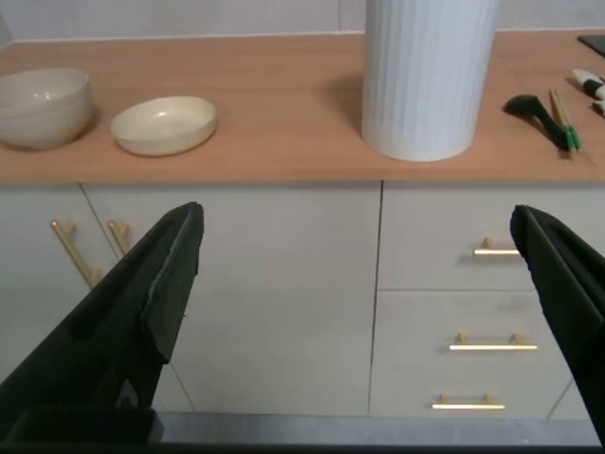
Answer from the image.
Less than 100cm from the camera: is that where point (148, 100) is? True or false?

True.

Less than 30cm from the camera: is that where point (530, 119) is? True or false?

False.

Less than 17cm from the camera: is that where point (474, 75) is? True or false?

False.

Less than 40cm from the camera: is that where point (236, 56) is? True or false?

False.

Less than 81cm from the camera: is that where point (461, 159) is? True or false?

True.

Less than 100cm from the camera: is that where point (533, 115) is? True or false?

True.

